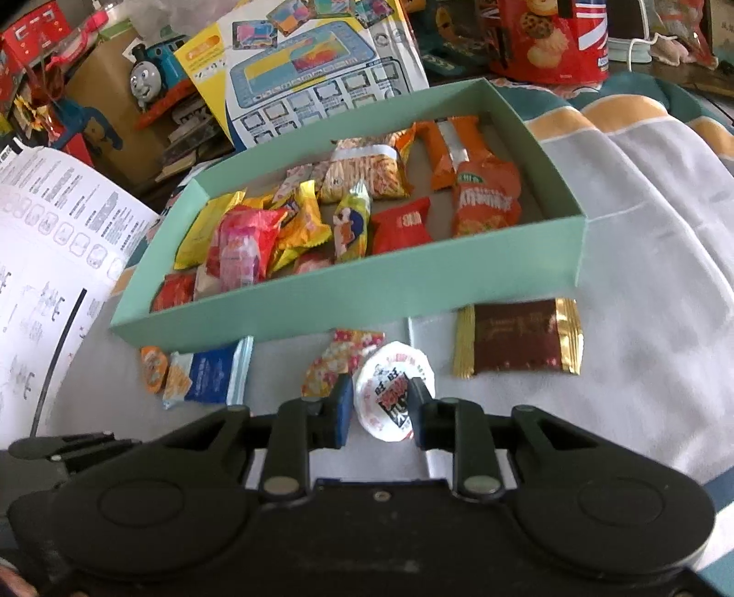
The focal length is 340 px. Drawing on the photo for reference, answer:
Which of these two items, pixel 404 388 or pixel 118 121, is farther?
pixel 118 121

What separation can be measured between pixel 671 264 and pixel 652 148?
160 mm

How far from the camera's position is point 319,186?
12.71 inches

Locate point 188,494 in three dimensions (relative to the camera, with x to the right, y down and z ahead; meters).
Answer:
(-0.034, 0.034, 0.047)

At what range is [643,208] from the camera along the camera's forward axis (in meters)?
0.20

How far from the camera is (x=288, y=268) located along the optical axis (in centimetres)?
27.3

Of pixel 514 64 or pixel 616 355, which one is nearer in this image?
pixel 616 355

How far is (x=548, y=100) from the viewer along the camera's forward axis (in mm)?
311

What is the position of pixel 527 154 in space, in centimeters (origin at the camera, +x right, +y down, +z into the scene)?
(11.0, -11.1, 22.0)

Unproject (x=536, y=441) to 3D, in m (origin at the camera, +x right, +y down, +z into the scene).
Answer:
(0.036, 0.032, 0.068)

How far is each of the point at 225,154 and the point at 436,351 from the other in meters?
0.59

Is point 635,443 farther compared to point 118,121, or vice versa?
point 118,121

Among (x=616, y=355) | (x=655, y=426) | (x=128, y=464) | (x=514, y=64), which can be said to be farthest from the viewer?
(x=514, y=64)

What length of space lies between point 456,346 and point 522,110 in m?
0.31

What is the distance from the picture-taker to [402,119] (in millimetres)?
329

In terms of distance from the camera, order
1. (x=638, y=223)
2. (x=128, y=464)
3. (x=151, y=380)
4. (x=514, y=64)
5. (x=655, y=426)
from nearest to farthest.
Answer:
(x=128, y=464) → (x=655, y=426) → (x=638, y=223) → (x=151, y=380) → (x=514, y=64)

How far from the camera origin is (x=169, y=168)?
61.3cm

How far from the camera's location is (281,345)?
0.775 ft

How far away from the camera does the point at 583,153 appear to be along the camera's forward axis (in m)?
0.25

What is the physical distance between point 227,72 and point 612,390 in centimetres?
53.1

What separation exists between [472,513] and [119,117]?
0.92 metres

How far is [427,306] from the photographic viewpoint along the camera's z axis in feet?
0.67

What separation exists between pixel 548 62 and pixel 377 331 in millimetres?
397
